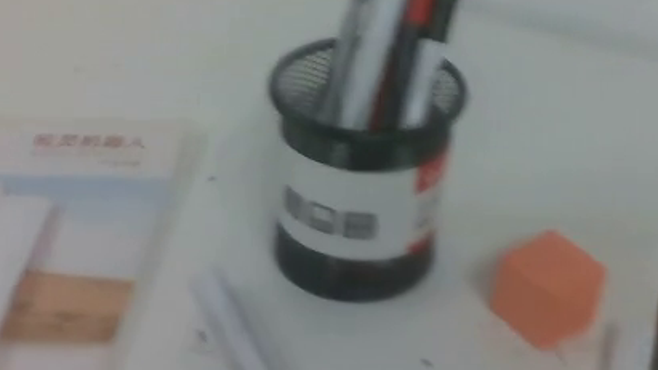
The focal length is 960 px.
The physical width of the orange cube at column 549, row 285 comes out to 51 mm.
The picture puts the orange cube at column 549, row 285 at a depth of 439 mm.
